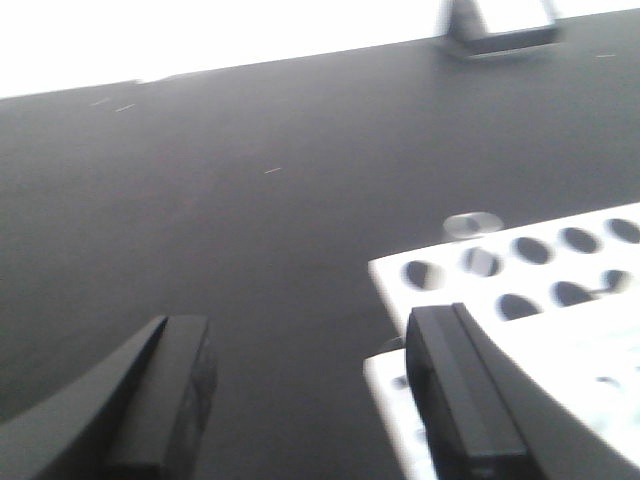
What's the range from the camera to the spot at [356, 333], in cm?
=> 33.7
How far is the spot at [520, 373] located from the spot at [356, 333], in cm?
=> 25.3
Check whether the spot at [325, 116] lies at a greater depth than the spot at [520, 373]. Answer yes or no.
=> Yes
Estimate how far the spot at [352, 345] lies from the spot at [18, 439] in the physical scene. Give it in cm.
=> 27.5
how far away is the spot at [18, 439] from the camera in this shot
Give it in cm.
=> 7.0
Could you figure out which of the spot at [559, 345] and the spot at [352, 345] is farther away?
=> spot at [352, 345]
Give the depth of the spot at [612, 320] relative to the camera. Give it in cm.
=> 22.5
